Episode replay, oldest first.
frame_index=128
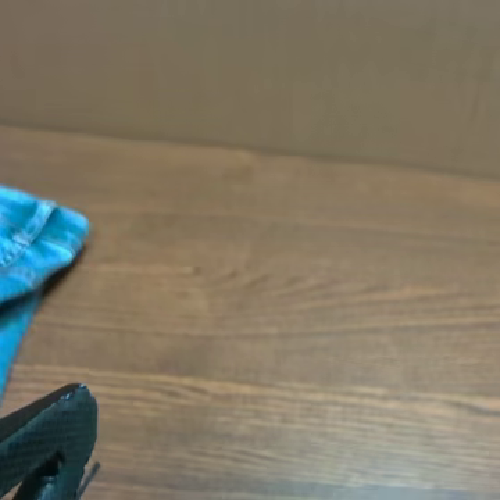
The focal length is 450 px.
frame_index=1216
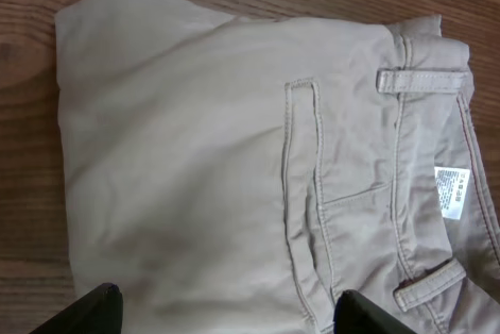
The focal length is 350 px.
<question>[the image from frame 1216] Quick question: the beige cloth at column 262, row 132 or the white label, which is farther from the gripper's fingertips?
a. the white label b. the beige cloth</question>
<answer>a</answer>
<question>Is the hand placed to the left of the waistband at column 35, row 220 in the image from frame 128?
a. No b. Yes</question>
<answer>a</answer>
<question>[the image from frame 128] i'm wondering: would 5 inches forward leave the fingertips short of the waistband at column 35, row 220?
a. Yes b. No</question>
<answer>a</answer>
